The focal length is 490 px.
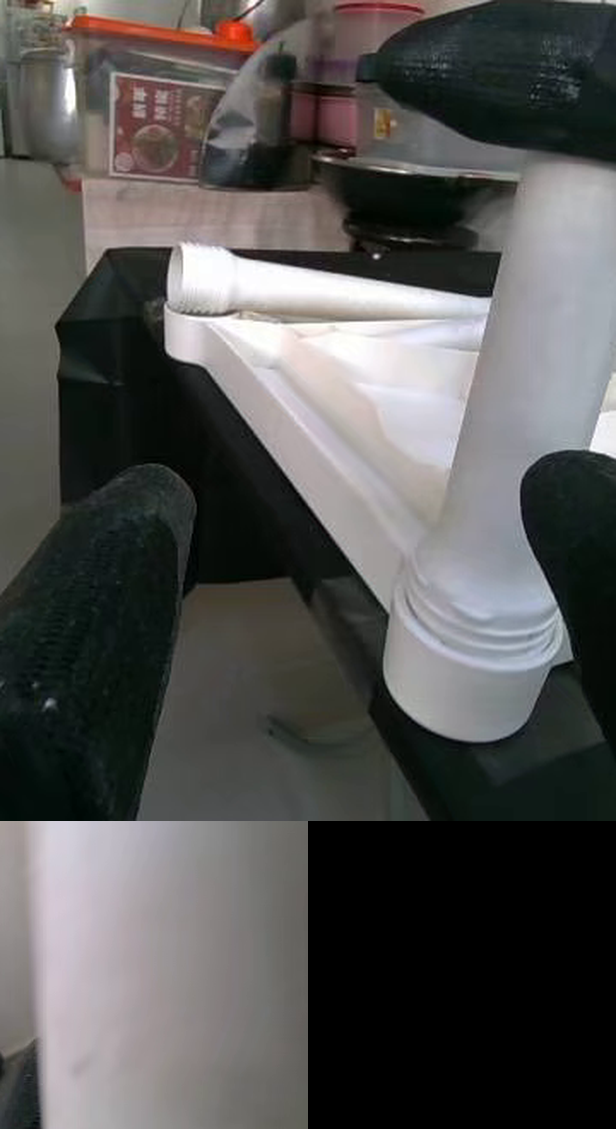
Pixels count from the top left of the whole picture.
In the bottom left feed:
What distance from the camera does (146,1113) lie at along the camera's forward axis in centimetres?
6.4

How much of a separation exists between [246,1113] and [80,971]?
2.8 cm

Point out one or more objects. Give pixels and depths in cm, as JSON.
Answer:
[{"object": "leg", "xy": [250, 1001], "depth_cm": 5.9}]

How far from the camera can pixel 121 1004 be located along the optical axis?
0.062 metres

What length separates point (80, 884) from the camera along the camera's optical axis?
0.062 meters

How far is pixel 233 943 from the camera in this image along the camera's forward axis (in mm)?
57

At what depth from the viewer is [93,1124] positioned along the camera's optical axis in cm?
6.6

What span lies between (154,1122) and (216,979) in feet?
0.069

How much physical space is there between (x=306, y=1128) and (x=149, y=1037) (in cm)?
2.3

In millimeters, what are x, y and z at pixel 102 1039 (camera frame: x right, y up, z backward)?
(-7, -9, -64)

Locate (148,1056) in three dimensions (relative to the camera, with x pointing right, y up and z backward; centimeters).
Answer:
(-0.1, -1.1, -6.2)

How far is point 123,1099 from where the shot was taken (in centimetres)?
6.4

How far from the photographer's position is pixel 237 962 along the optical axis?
58 millimetres

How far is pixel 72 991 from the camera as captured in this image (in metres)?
0.066
